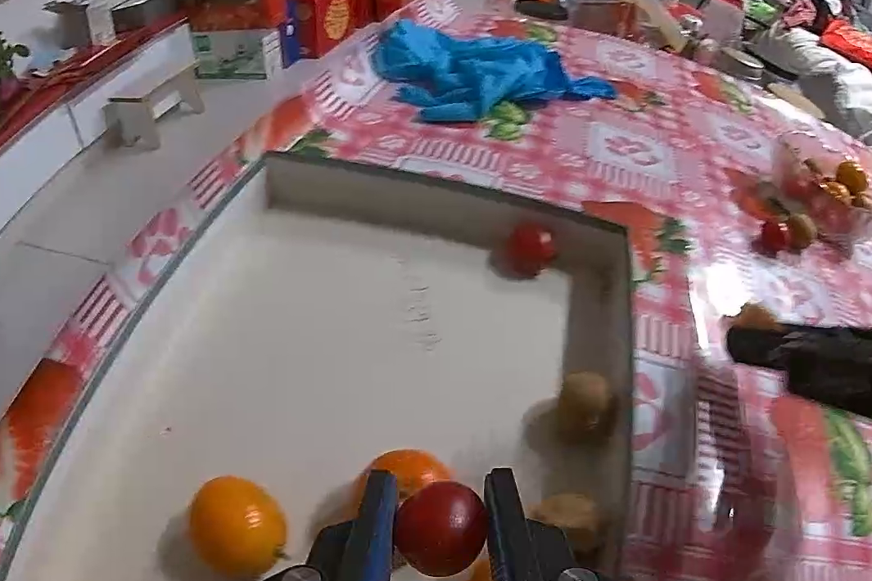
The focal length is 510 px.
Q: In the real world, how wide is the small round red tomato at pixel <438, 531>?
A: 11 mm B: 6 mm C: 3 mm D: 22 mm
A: D: 22 mm
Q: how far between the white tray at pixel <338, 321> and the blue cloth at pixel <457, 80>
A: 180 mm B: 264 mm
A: B: 264 mm
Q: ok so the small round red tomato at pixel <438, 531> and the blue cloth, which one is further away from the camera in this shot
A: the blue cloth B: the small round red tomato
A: A: the blue cloth
